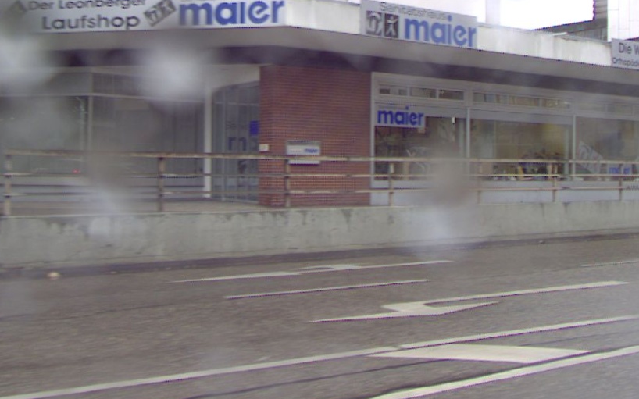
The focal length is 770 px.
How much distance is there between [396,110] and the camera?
1674 cm

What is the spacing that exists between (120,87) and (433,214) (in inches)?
274

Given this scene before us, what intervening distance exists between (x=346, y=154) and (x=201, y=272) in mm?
3438

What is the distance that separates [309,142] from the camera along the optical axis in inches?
603

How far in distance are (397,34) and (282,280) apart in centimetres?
508

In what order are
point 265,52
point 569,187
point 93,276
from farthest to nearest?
point 569,187 → point 265,52 → point 93,276

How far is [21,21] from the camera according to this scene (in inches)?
535

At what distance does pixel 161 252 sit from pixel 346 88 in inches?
236

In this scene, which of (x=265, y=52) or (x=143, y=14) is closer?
(x=143, y=14)

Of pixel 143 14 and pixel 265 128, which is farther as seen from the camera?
pixel 265 128

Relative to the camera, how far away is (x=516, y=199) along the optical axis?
16.6 meters

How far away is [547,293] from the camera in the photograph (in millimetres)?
8612

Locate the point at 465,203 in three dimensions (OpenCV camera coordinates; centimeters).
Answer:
(284, 5, 1567)

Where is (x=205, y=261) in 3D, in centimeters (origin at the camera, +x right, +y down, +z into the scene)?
(-175, 91, 1170)

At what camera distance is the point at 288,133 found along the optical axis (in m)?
15.1

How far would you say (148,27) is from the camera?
13760 millimetres

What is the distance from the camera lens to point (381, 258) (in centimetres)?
1196

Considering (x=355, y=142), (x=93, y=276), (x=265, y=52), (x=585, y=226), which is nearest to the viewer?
(x=93, y=276)

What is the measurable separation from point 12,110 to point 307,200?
6525 millimetres

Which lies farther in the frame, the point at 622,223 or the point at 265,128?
the point at 622,223

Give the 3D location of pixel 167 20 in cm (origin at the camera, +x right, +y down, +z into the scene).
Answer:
(-271, -305, 1330)

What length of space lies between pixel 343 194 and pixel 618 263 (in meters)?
5.92

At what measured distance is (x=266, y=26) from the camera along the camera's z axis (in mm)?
13637
